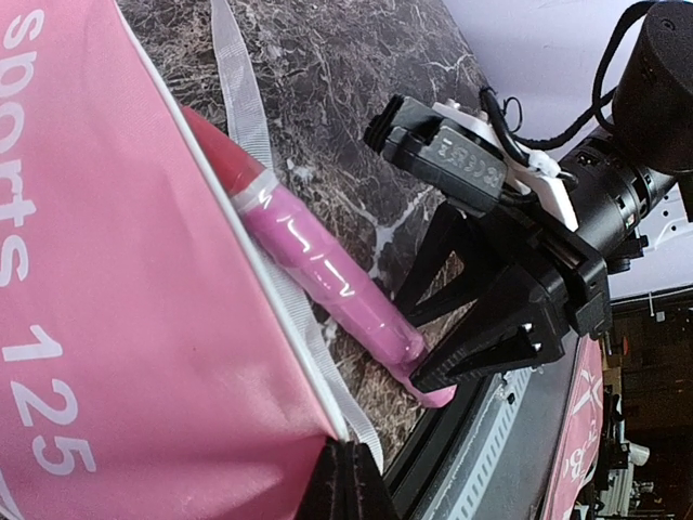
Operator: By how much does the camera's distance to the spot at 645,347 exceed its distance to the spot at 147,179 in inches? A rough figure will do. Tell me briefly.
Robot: 120 inches.
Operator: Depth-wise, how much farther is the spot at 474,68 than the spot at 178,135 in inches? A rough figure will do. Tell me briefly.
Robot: 14 inches, approximately.
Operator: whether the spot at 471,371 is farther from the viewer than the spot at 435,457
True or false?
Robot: False.
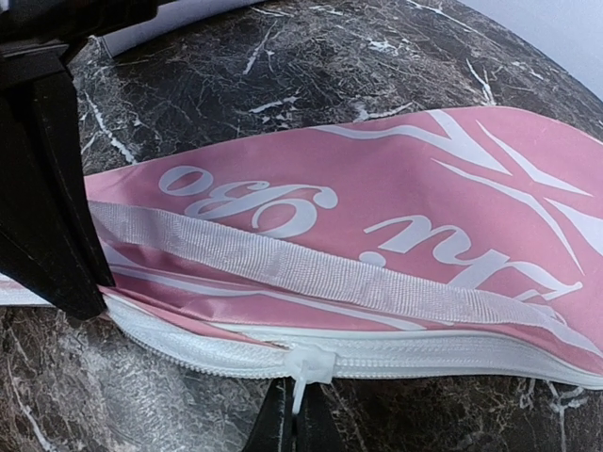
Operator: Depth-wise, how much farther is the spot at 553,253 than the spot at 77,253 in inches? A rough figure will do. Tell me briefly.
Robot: 3 inches, approximately.
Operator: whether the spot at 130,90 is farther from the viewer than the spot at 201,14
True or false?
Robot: False.
